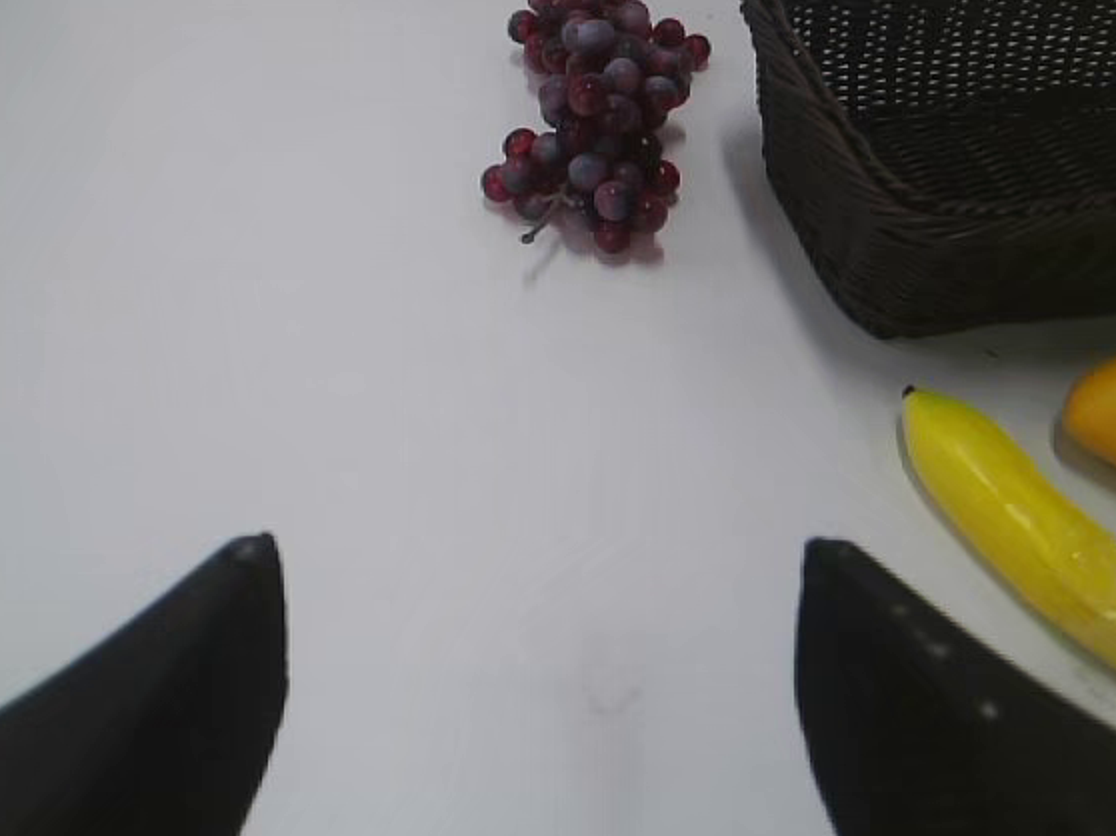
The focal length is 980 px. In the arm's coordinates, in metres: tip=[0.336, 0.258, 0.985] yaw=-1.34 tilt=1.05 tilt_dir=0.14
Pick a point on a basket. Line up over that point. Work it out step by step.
Basket: pixel (917, 235)
Spot straight below the gripper: below the picture
Error right in the picture ≈ 0.155 m
Error up in the picture ≈ 0.203 m
Picture right, in the arm's axes = (cos(yaw), sin(yaw)) = (cos(-1.34), sin(-1.34)) = (0.229, -0.973)
Picture up, in the arm's axes = (-sin(yaw), cos(yaw)) = (0.973, 0.229)
Move = error right × picture right + error up × picture up = 0.155 × (0.229, -0.973) + 0.203 × (0.973, 0.229) = (0.233, -0.104) m
Target = tip + move = (0.336, 0.258) + (0.233, -0.104) = (0.569, 0.154) m
Length of the move = √(0.233² + (-0.104)²) = 0.255 m
Already lined up (within 0.02 m)? 0.255 ≥ 0.02, so no
